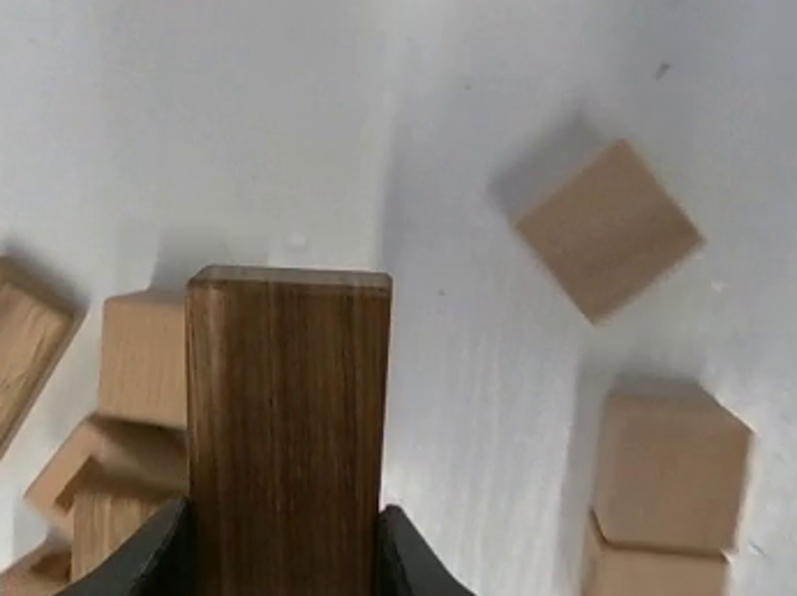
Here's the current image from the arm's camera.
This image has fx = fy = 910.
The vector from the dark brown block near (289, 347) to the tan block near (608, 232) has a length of 10 cm.
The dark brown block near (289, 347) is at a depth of 13 cm.
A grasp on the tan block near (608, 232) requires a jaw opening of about 3 cm.
